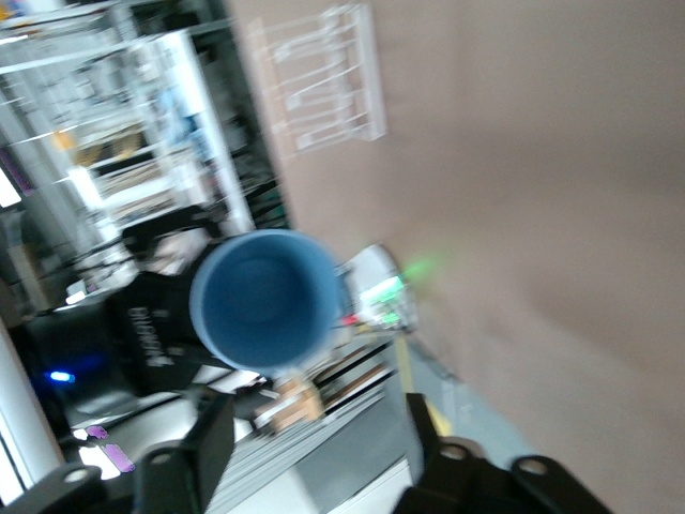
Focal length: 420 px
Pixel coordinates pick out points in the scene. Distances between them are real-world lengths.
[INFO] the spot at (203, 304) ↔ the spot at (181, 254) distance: 0.08m
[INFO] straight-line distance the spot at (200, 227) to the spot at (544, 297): 0.52m
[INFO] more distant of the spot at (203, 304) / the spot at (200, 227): the spot at (200, 227)
